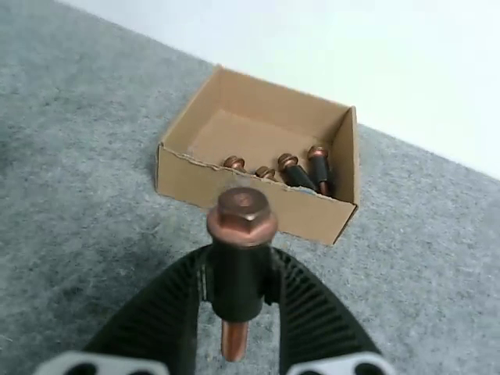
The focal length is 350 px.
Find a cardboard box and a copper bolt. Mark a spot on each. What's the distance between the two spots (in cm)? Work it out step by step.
Cardboard box: pixel (252, 119), depth ≈ 39.5 cm
Copper bolt: pixel (268, 171), depth ≈ 30.9 cm
Offset in the image plane ≈ 6.5 cm
Depth offset = 39.5 - 30.9 = 8.6 cm
Distance = √(offset in the image plane² + depth offset²) = √(6.5² + 8.6²) = 10.8 cm
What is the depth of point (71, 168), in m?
0.284
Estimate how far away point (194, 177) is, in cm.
26.3
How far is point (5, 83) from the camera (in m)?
0.343
